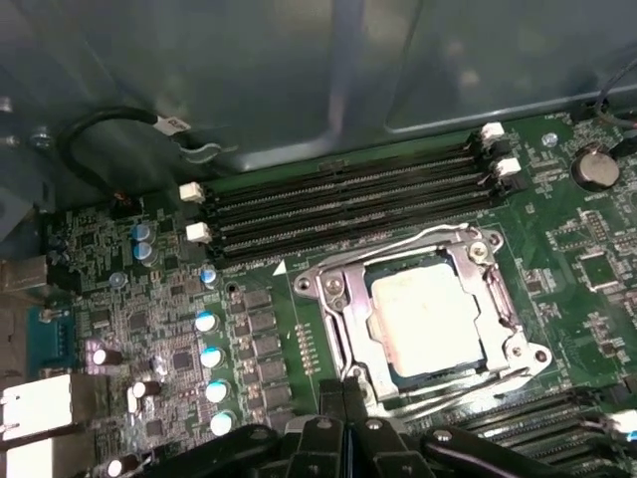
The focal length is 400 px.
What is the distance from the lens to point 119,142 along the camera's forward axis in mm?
157

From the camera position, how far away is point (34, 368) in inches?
6.14

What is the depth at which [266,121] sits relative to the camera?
0.17 m

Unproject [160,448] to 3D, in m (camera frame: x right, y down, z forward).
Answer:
(-0.062, 0.082, 0.156)

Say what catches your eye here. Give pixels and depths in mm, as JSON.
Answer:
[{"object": "green motherboard", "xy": [120, 298], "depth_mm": 177}, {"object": "cpu cover", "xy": [333, 290], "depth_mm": 175}, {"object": "nearby capacitors", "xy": [209, 354], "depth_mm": 162}]

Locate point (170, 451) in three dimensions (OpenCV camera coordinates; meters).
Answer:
(-0.059, 0.084, 0.158)

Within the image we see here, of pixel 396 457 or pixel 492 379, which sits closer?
pixel 396 457

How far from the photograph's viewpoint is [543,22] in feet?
0.50

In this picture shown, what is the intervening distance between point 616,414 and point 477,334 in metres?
0.06

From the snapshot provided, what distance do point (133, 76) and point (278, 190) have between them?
80 millimetres

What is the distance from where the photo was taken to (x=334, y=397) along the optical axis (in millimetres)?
138

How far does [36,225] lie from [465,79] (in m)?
0.21

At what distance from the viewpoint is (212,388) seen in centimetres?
15.8

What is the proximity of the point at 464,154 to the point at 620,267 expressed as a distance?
0.09m

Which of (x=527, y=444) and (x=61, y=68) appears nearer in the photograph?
(x=61, y=68)

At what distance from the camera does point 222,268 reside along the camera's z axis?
0.18 meters

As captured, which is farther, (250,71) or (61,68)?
(250,71)

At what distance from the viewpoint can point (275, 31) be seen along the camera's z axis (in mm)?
130
